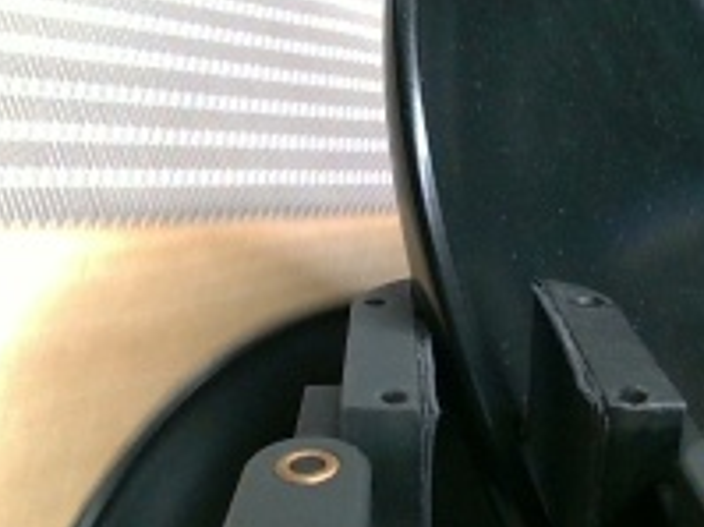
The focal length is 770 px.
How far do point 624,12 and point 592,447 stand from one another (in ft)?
0.545

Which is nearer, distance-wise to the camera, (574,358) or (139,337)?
(574,358)

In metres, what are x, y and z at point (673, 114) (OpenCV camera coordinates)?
(0.090, -0.041, 0.209)

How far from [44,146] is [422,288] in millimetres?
129

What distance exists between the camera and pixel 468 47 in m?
0.165

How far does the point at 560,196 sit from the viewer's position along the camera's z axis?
175 millimetres

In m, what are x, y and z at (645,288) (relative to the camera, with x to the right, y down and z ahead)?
(0.073, 0.006, 0.185)

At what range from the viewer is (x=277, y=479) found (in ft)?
0.227

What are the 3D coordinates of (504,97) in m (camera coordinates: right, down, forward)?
(0.034, -0.037, 0.171)

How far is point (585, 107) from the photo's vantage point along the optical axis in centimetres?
19.0

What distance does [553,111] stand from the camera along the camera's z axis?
182 mm

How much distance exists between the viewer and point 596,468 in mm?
74

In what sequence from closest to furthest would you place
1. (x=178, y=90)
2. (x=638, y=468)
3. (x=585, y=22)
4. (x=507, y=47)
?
(x=638, y=468)
(x=507, y=47)
(x=585, y=22)
(x=178, y=90)

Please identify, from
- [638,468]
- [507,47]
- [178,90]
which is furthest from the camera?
[178,90]

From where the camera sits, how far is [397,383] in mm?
82

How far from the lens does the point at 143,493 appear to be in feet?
0.543

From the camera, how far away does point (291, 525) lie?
0.206ft

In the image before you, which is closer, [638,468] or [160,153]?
[638,468]

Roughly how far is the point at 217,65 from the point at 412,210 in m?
0.161

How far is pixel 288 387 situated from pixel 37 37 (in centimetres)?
11.0

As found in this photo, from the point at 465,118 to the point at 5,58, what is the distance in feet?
0.379

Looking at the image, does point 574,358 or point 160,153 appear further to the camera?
point 160,153

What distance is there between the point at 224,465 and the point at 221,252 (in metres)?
0.059
